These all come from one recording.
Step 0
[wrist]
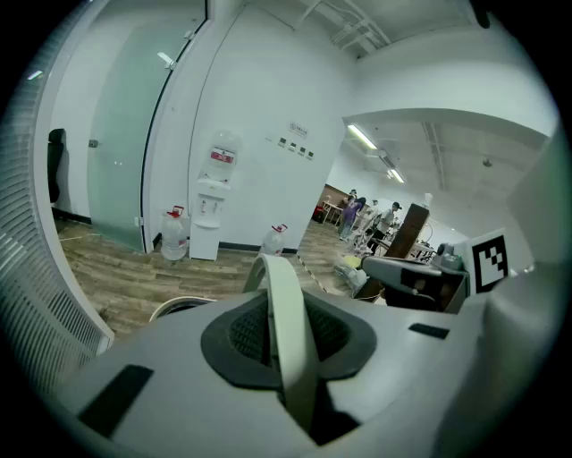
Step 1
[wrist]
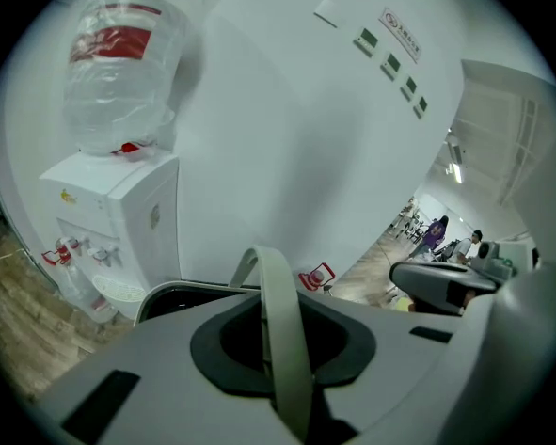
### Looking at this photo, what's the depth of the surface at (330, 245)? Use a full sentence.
The camera sees the surface at (330, 245) at a depth of 77.4 centimeters.

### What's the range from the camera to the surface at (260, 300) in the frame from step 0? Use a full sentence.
The surface at (260, 300) in the frame from step 0 sits 8.9 centimeters from the camera.

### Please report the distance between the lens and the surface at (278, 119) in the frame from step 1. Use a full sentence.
The image puts the surface at (278, 119) in the frame from step 1 at a depth of 35.7 centimeters.

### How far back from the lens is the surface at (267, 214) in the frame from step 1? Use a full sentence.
From the look of it, the surface at (267, 214) in the frame from step 1 is 55.5 centimeters from the camera.

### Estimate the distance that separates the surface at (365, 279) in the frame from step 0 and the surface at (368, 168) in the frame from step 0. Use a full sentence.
Taking depth into account, the surface at (365, 279) in the frame from step 0 and the surface at (368, 168) in the frame from step 0 are 478.8 centimeters apart.

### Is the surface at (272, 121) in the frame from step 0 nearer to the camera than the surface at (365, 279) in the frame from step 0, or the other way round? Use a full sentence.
Weighing the surface at (365, 279) in the frame from step 0 against the surface at (272, 121) in the frame from step 0 for camera distance, the nearer is the surface at (272, 121) in the frame from step 0.

